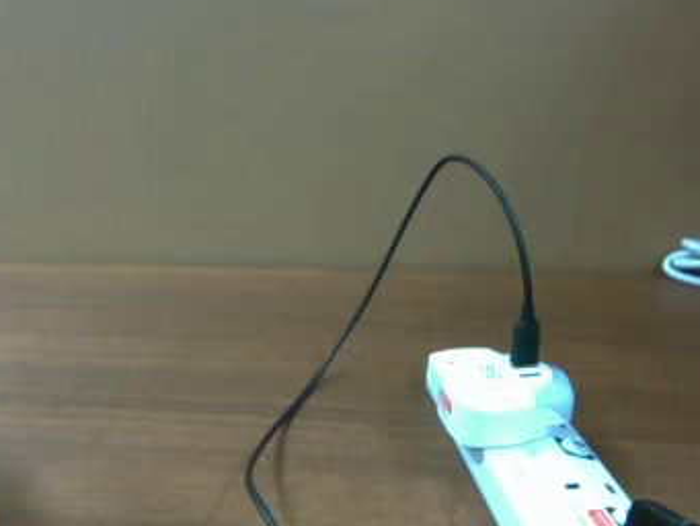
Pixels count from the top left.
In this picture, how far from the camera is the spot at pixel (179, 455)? 38.6 cm.
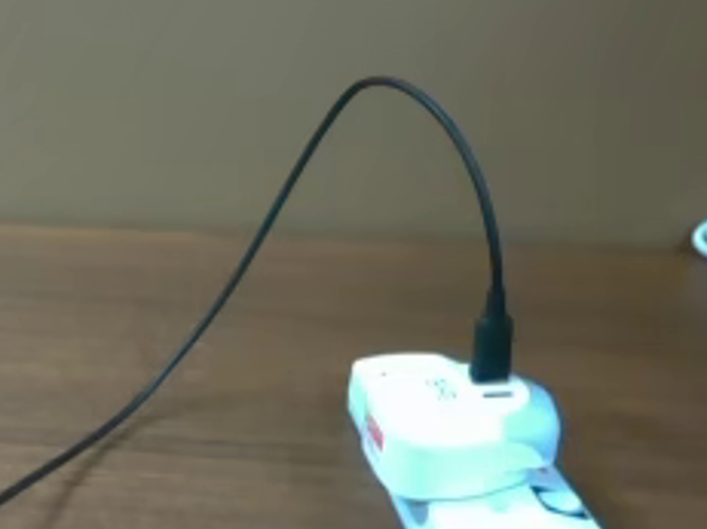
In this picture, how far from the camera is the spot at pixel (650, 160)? 65.5 cm.
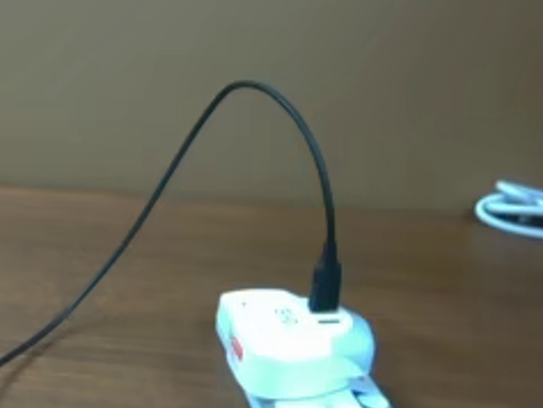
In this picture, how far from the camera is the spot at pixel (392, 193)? 67.7 cm.
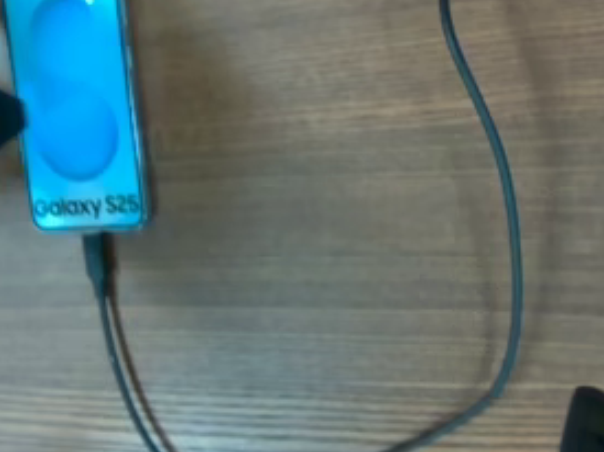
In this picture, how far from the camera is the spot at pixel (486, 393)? 33.1 cm.
